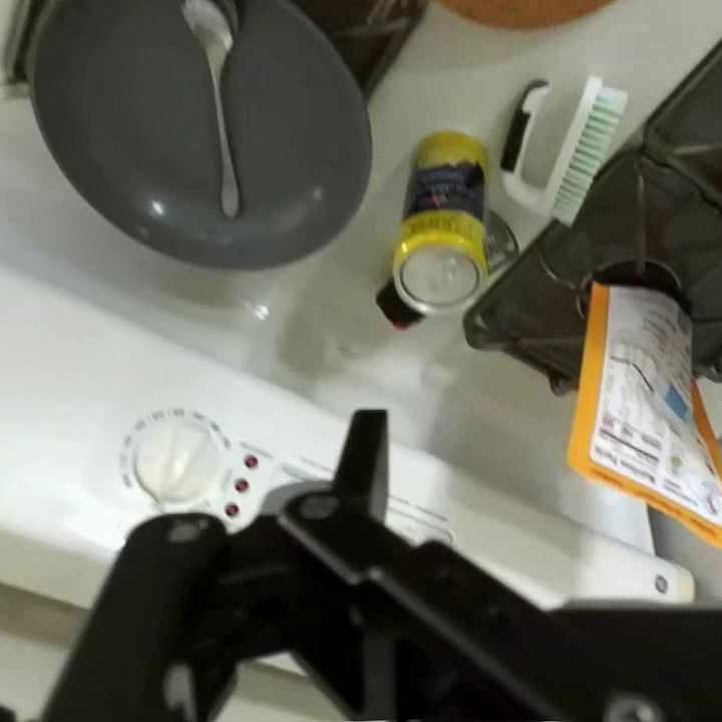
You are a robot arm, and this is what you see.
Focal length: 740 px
Question: What's the yellow can's width in millimetres?
Answer: 50 mm

Question: What depth does the camera see the yellow can at in millimetres?
Answer: 433 mm

